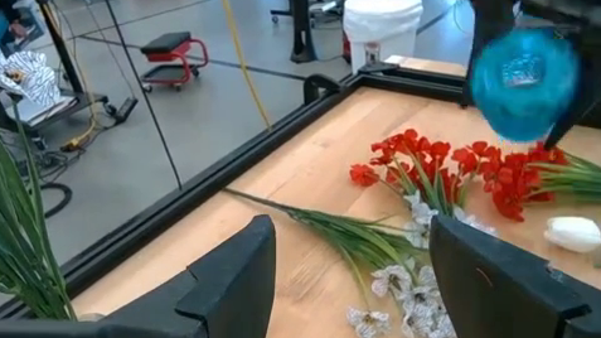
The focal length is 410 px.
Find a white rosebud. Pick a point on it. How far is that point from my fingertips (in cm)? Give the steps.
Where the fingertips would meet: at (352, 240), depth: about 11.0 cm
White rosebud: at (572, 232), depth: about 38.3 cm
Ahead = object depth - fingertip depth = 38.3 - 11.0 = 27.3 cm
Right of the fingertips: about 23.4 cm
Down from the fingertips: about 4.1 cm
Straight-line distance = sqrt(ahead^2 + right^2 + down^2) = sqrt(27.3^2 + 23.4^2 + 4.1^2) = 36.2 cm
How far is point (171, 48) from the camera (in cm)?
322.1
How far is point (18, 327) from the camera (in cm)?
3.6
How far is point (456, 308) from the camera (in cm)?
9.0
